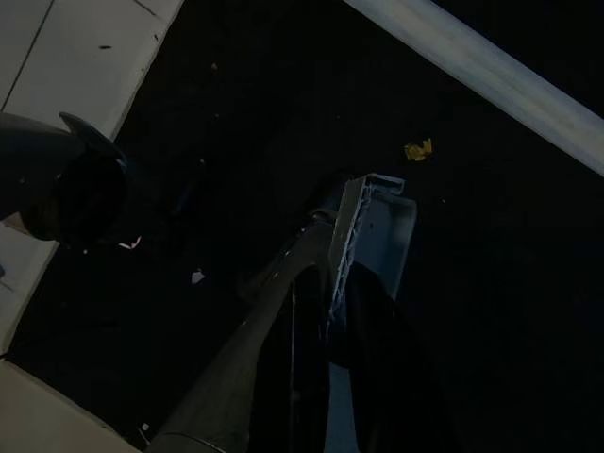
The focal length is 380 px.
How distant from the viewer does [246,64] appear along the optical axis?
61.5cm

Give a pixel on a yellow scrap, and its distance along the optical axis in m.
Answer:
(418,148), 0.611 m

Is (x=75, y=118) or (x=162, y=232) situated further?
(x=162, y=232)

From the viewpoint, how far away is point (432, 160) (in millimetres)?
612

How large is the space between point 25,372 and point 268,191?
2.023ft

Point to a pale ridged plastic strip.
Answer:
(380, 222)

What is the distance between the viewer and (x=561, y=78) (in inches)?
23.07

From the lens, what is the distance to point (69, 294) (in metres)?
0.70

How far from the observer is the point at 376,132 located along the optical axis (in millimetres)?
615

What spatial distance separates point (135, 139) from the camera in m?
0.64

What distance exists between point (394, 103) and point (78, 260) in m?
0.61

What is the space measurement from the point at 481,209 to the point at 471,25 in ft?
0.93

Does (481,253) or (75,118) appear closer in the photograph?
(75,118)

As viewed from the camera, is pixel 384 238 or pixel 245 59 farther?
pixel 245 59

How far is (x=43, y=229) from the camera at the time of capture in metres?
0.30

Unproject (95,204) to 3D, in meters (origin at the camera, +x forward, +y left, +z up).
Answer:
(0.327, 0.180, 0.011)

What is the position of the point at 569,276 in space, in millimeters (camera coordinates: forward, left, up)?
(628, -437, -99)

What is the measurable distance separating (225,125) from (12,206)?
40.0 cm

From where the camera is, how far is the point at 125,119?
63.7 cm
